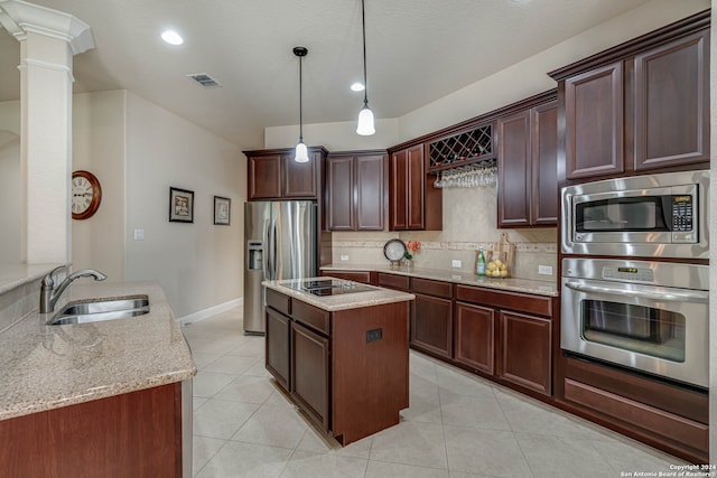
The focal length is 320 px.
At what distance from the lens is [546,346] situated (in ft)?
7.62

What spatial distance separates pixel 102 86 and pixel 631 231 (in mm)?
4890

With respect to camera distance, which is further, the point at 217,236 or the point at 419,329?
the point at 217,236

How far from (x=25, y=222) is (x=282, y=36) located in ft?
7.87

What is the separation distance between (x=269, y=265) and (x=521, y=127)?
308 cm

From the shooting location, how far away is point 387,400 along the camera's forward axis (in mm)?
2078

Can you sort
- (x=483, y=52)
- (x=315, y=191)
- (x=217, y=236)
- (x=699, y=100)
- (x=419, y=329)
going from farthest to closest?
(x=217, y=236)
(x=315, y=191)
(x=419, y=329)
(x=483, y=52)
(x=699, y=100)

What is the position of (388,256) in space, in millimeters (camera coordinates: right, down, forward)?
(389, 235, 4219)

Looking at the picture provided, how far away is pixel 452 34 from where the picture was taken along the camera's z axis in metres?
2.54

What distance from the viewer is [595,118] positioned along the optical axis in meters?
2.09

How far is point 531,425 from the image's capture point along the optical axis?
212 cm

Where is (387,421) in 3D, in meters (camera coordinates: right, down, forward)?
(0.19, 1.18, 2.09)

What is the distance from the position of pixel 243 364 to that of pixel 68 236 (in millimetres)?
1817

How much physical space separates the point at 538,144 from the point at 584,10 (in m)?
0.94

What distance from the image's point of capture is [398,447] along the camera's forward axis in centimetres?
191

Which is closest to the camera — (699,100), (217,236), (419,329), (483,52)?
(699,100)

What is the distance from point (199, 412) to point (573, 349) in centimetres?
263

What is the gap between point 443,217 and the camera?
12.5 feet

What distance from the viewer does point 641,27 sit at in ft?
7.48

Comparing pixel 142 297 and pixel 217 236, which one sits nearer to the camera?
pixel 142 297

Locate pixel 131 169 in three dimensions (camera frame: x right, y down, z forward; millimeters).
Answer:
(-2552, -781, 3621)

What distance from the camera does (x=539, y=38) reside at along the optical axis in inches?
104
